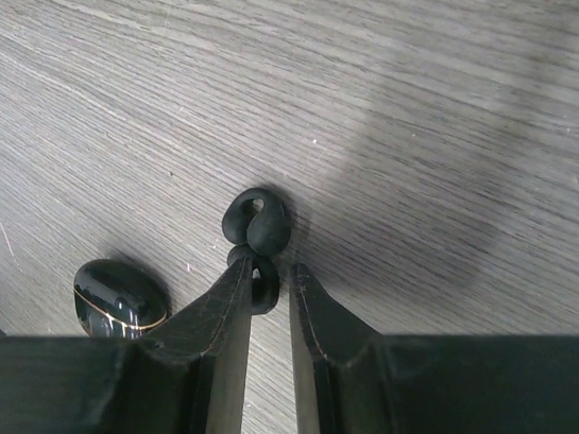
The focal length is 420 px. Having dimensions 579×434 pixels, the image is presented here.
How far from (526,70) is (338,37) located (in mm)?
49

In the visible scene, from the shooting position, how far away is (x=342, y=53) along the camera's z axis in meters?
0.120

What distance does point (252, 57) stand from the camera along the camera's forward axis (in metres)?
0.136

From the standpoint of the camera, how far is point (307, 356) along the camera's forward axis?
7.3 centimetres

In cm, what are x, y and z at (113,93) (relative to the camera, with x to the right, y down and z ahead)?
(-7.5, -5.2, 17.5)

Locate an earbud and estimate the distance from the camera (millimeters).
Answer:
[257,228], 136 millimeters

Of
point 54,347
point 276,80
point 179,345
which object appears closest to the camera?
point 54,347

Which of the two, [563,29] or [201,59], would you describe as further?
[201,59]

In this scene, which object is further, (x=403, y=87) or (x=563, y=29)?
(x=403, y=87)

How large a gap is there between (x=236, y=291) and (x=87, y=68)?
13.1cm

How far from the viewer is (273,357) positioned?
0.170 metres

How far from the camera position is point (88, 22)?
17.0 cm

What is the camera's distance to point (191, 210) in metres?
0.170

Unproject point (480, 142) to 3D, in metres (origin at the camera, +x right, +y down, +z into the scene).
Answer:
(0.049, -0.019, 0.109)

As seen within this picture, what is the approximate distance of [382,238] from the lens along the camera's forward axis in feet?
0.426

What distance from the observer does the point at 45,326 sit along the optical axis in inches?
10.83

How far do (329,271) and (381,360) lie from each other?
4.21 inches

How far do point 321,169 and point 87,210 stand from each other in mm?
137
